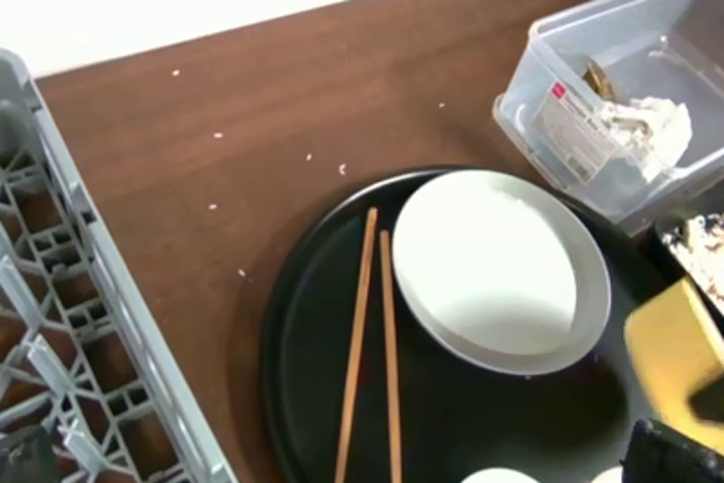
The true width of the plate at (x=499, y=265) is 18.8cm.
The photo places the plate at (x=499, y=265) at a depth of 49.8cm.
